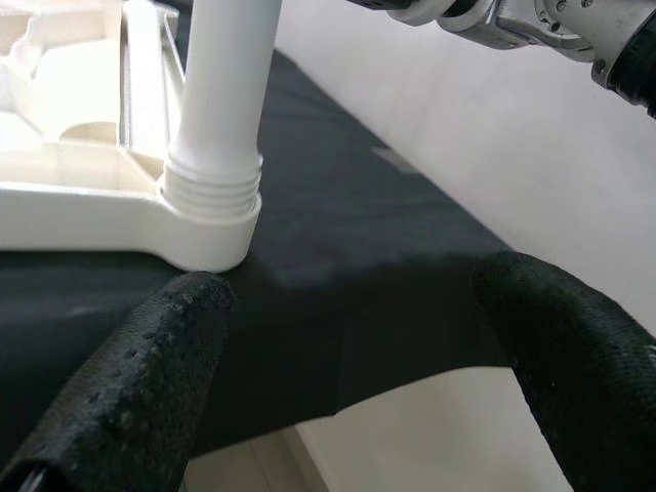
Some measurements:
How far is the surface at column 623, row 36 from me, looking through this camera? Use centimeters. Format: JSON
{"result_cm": 21.5}
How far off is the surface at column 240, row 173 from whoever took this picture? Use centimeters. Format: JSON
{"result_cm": 23.5}
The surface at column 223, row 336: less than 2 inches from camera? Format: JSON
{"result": false}
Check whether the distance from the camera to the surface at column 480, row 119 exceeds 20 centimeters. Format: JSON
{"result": true}
